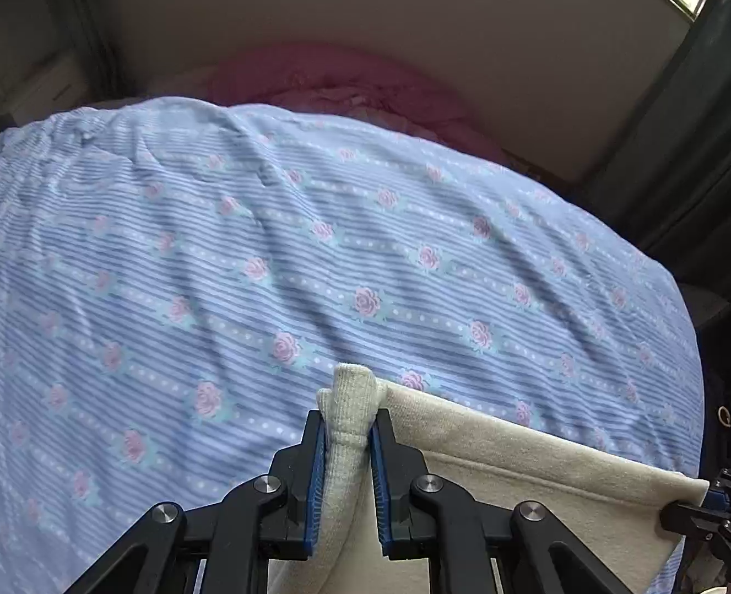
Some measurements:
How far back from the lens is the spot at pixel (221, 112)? Approximately 33.0 cm.
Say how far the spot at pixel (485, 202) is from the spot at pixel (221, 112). Approximately 30.8 cm.
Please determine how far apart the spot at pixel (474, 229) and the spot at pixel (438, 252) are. Approximately 4.8 cm.
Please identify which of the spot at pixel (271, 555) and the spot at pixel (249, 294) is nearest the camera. The spot at pixel (271, 555).
